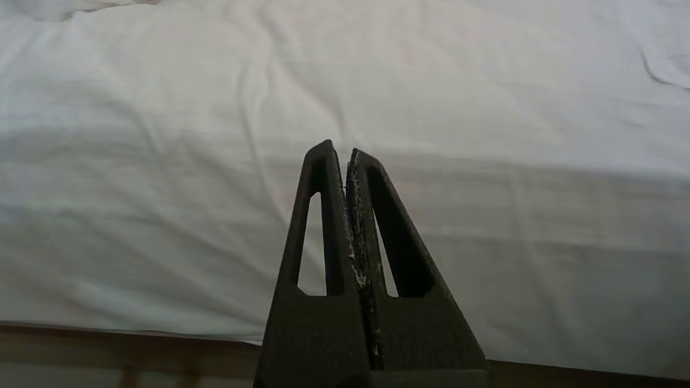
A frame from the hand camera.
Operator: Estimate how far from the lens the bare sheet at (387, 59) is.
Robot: 33.0 cm
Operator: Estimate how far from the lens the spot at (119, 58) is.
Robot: 32.1 cm
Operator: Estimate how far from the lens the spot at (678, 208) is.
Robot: 30.5 cm
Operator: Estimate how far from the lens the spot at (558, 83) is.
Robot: 31.5 cm
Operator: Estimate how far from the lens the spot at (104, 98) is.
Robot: 30.2 cm
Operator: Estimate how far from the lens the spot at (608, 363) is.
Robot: 40.5 cm
